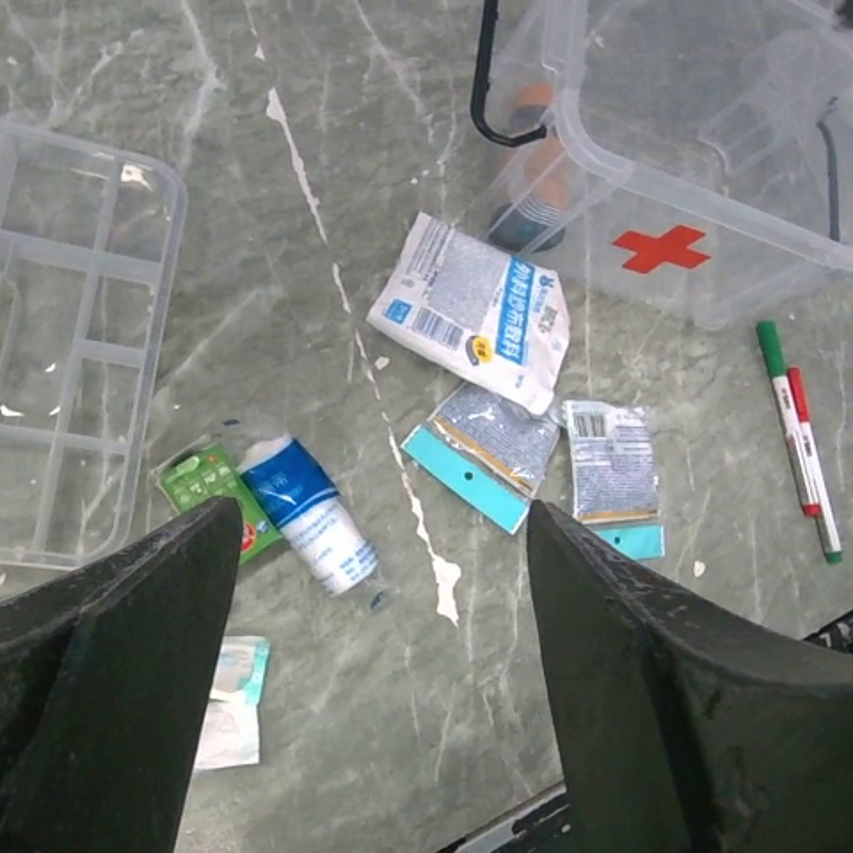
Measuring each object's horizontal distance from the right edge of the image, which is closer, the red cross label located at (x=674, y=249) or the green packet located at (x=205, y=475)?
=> The red cross label
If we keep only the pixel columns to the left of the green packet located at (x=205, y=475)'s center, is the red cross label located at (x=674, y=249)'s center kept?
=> No
